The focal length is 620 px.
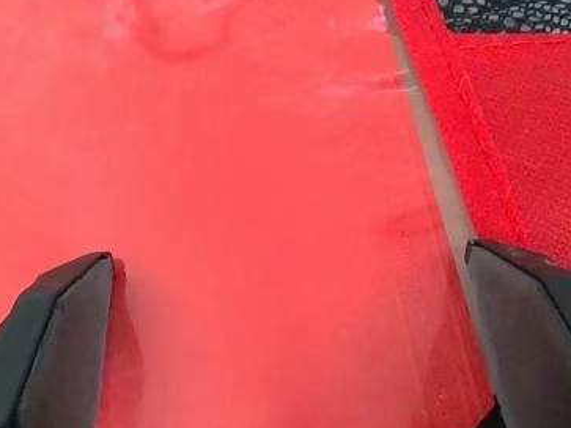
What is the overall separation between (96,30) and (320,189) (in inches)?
2.87

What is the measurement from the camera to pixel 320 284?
0.134m

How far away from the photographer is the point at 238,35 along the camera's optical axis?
16.3cm

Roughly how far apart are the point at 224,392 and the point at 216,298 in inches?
0.79

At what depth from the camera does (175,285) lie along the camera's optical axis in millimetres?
132

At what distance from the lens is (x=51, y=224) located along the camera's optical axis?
137 mm

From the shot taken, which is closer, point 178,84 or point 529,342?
point 529,342

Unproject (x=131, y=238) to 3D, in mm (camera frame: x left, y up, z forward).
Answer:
(34, -5, 136)

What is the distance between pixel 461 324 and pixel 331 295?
0.091ft

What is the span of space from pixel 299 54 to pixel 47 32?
0.066 meters

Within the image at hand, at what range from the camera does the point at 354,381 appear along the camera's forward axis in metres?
0.125

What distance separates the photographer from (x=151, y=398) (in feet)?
0.399

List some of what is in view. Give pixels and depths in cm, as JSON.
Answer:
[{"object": "round red rubber ping-pong paddle", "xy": [120, 213], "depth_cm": 13.9}]

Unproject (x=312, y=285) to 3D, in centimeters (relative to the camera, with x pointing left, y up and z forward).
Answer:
(-0.6, -1.6, 13.4)

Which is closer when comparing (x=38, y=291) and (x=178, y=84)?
(x=38, y=291)

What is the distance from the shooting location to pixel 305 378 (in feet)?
0.410

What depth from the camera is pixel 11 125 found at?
5.82 inches
